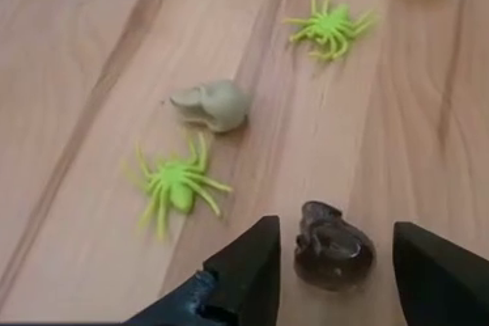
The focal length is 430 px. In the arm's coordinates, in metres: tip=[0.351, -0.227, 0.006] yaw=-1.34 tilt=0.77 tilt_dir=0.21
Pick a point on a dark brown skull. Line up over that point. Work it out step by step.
Dark brown skull: at (334, 246)
Where the gripper would land: (329, 238)
Gap right in the image ≈ 0.001 m
Gap up in the image ≈ -0.002 m
Image right, in the arm's axes = (cos(yaw), sin(yaw)) = (cos(-1.34), sin(-1.34)) = (0.229, -0.973)
Image up, in the arm's axes = (-sin(yaw), cos(yaw)) = (0.973, 0.229)
Move = gap right × image right + gap up × image up = 0.001 × (0.229, -0.973) + (-0.002) × (0.973, 0.229) = (-0.002, -0.001) m
New position = tip + move = (0.351, -0.227) + (-0.002, -0.001) = (0.349, -0.228) m
Distance to move = √((-0.002)² + (-0.001)²) = 0.002 m
Lined up before the move (within 0.02 m)? 0.002 < 0.02, so yes
